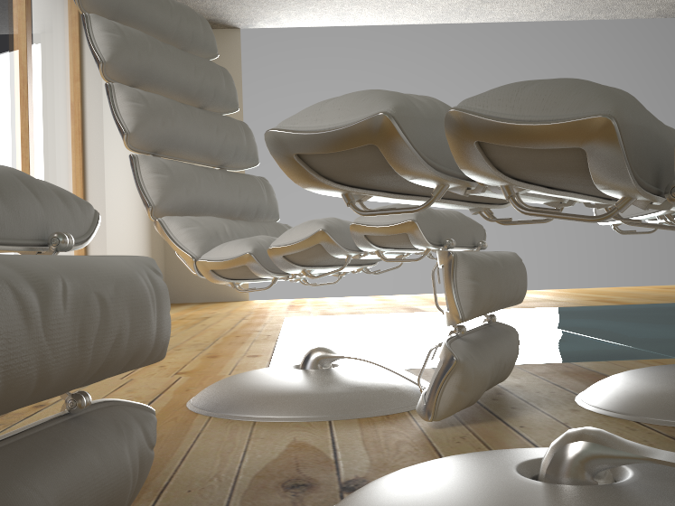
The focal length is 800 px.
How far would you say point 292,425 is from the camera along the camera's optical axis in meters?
1.44

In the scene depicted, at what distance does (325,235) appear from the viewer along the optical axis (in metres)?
1.42

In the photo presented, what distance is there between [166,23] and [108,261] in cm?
128

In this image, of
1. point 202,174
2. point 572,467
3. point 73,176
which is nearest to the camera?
point 572,467

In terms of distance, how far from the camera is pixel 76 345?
0.64 meters

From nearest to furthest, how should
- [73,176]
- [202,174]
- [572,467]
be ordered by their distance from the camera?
1. [572,467]
2. [202,174]
3. [73,176]

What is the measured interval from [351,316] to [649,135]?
3820mm

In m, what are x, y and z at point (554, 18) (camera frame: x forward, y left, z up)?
(7.24, -1.96, 2.12)

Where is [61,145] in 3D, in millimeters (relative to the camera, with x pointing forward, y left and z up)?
(4629, 1601, 628)

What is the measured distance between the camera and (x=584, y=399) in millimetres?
1543

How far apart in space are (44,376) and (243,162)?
147 centimetres

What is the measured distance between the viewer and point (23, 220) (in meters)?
0.76

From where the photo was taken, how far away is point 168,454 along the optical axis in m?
1.23

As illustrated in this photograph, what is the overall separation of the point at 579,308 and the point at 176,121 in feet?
10.6

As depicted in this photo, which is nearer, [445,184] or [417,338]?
[445,184]

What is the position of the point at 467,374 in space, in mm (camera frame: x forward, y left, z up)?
(1354, -219, -205)

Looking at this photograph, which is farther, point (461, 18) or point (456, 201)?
point (461, 18)

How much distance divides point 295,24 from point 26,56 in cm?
351

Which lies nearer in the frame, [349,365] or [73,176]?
[349,365]

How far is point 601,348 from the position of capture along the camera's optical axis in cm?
247

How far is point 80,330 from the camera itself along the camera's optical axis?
65 cm

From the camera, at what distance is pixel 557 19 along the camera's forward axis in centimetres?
727

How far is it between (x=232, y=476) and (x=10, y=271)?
0.59m
